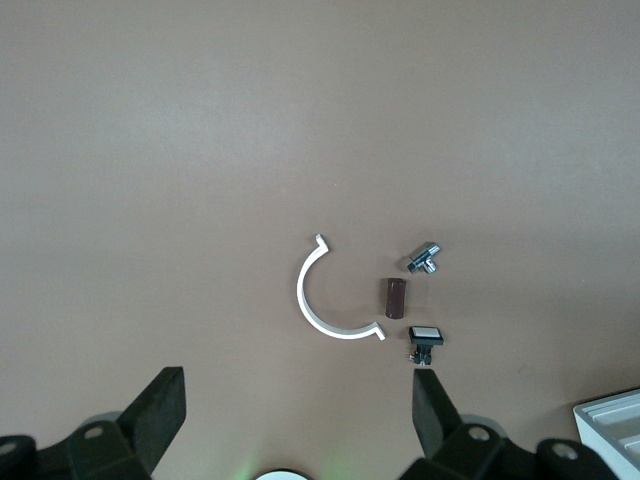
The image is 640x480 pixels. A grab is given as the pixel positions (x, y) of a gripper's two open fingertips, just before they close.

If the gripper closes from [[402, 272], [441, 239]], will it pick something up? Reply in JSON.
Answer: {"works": true}

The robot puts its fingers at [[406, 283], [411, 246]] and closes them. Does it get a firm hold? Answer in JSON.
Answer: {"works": false, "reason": "blocked"}

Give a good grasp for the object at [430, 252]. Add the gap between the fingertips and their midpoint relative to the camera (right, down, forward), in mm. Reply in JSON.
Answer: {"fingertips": [[414, 246], [436, 274]], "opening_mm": 58, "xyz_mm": [163, 26, 621]}

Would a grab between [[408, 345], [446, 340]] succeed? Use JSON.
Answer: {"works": true}

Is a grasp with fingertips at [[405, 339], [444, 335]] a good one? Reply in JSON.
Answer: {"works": true}

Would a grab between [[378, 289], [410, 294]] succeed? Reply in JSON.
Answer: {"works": true}

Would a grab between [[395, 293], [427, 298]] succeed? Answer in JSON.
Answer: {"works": false, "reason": "finger_hits_object"}

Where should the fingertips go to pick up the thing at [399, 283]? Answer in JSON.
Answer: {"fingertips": [[380, 296], [408, 297]]}

